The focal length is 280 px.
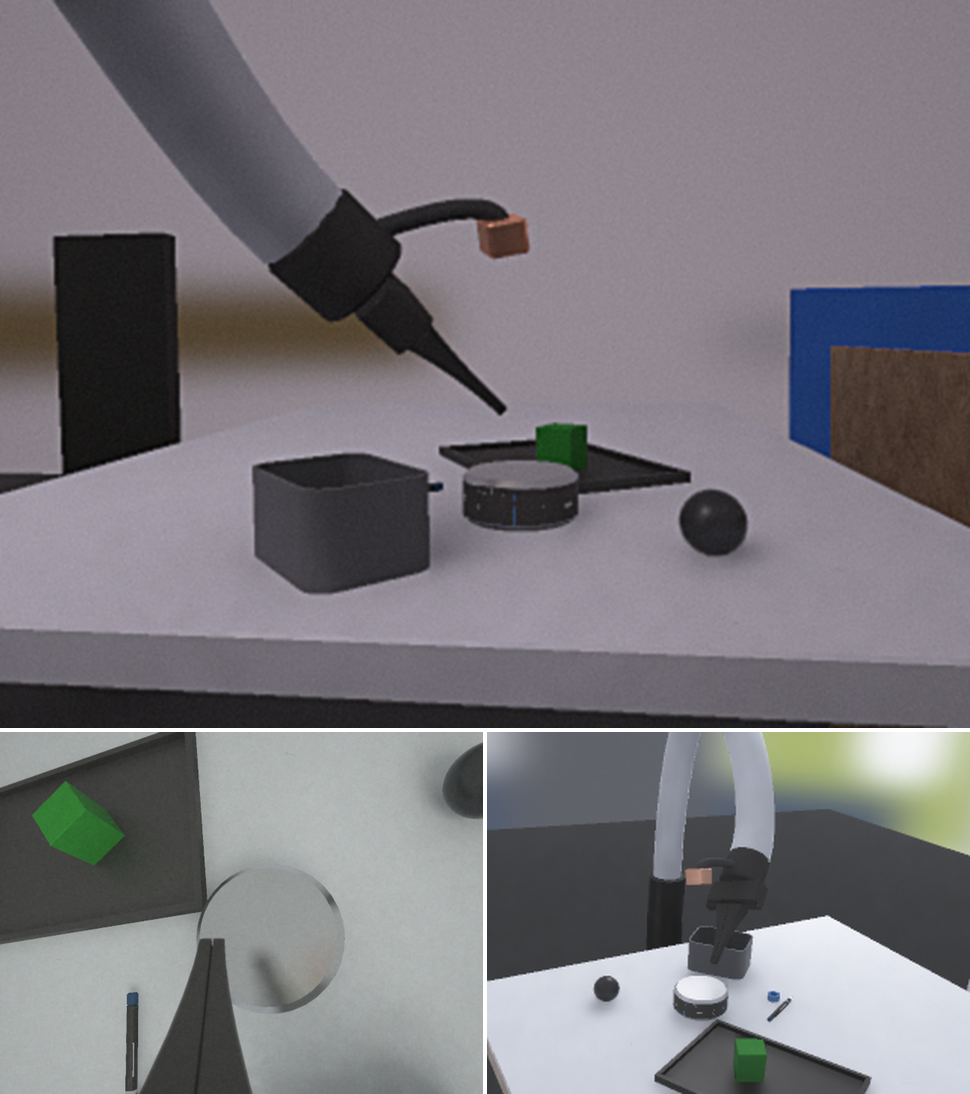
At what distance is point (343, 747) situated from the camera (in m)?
0.20

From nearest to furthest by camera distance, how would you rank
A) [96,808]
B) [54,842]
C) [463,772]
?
[463,772]
[54,842]
[96,808]

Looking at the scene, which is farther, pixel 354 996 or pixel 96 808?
pixel 96 808

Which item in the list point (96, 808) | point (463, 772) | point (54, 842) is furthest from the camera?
point (96, 808)

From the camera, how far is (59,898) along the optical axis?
0.24 metres

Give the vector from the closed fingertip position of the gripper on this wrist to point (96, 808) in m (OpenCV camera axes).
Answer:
(-0.103, -0.096, 0.107)

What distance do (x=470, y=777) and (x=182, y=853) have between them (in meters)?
0.18

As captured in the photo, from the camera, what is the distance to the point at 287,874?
15.9 centimetres

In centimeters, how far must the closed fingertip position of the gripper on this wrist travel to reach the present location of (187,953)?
9.3

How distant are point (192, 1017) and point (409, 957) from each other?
0.458 feet

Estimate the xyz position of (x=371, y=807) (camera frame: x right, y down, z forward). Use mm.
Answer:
(87, -70, 188)

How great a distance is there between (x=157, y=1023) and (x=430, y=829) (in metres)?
0.22

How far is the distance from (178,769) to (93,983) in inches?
7.32

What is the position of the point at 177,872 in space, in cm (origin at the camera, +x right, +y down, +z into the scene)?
(-4.9, -3.1, 21.6)

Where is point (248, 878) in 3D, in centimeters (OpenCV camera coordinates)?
(0.4, -2.0, 16.5)

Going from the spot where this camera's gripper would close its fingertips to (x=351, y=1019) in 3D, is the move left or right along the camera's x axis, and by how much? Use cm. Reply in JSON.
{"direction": "right", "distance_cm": 7.7}

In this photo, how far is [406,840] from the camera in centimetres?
17.8

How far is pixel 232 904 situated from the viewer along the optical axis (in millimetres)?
164

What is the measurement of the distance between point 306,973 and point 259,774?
0.511ft

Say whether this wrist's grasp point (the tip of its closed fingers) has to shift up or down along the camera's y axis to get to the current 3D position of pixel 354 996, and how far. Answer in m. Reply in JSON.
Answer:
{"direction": "down", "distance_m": 0.037}

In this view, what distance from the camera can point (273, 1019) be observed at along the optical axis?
18.0cm

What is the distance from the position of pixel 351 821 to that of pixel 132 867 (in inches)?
6.64

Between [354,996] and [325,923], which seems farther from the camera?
[354,996]

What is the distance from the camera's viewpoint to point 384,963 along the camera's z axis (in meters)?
0.17

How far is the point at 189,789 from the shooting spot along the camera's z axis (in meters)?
0.22

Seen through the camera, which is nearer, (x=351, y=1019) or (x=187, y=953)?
(x=351, y=1019)

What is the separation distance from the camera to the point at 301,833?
19.8 centimetres
